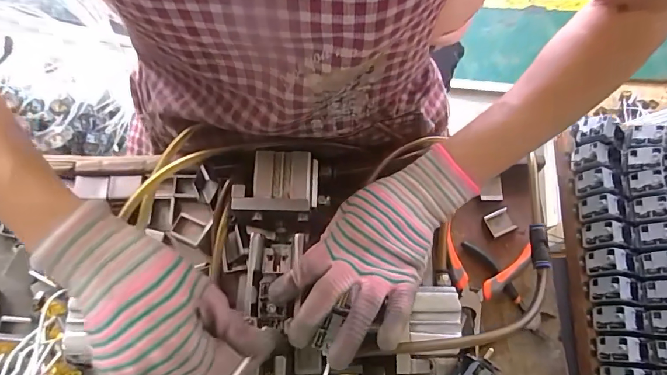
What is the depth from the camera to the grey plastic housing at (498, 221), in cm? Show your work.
Opposite edges: (487, 229), (510, 217)
Physical size parallel to the image plane ≈ 2.9 cm
Size in the image = √((510 - 487)² + (229 - 217)²) = 26 px
Focal length ≈ 430 px
Distance from the camera = focal length · physical size / size in the image = 430 · 2.9 / 26 = 48.0 cm
